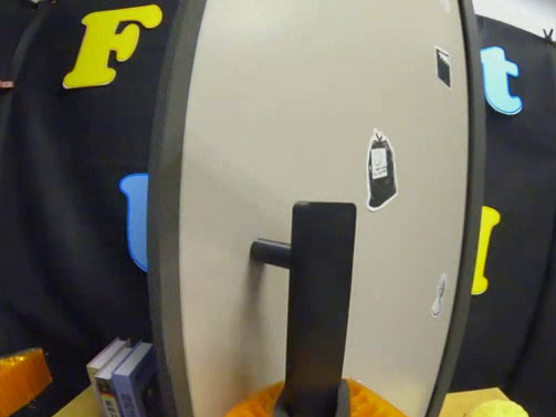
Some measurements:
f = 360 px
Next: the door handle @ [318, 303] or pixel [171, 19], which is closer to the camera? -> The door handle @ [318, 303].
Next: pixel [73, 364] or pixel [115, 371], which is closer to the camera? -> Pixel [115, 371].
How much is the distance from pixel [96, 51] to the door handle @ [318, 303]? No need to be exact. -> 103 cm.
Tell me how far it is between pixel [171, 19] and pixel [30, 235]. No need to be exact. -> 76 cm.
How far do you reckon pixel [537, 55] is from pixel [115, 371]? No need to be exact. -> 147 cm.
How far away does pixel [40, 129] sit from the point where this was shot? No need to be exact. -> 80 cm.
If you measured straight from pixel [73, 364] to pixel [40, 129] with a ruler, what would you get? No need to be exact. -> 75 cm.
